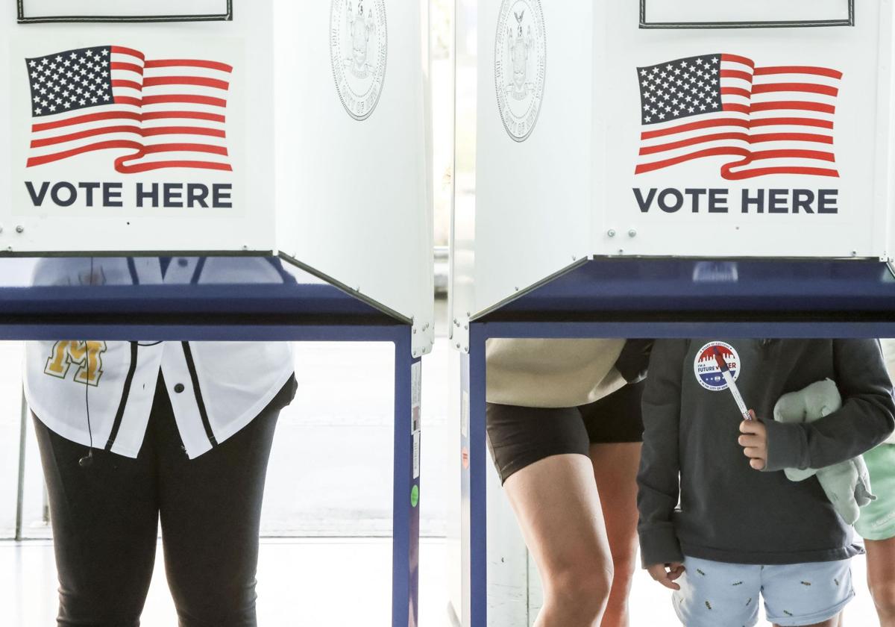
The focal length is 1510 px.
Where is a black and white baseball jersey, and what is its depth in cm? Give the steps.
Location: (138, 364)
Endpoints: (25, 378), (291, 345)
Apparent size = √((291 − 25)² + (378 − 345)²) = 268 px
True size ≈ 48.6 cm
Distance = focal length × true size ÷ apparent size = 1510 × 48.6 ÷ 268 = 273.8 cm
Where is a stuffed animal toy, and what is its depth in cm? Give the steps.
Location: (835, 475)
Endpoints: (799, 390), (856, 519)
Apparent size = √((856 − 799)² + (519 − 390)²) = 141 px
True size ≈ 26.4 cm
Distance = focal length × true size ÷ apparent size = 1510 × 26.4 ÷ 141 = 282.7 cm
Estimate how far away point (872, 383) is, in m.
2.83
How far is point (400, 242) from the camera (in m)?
2.61
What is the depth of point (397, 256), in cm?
258.7
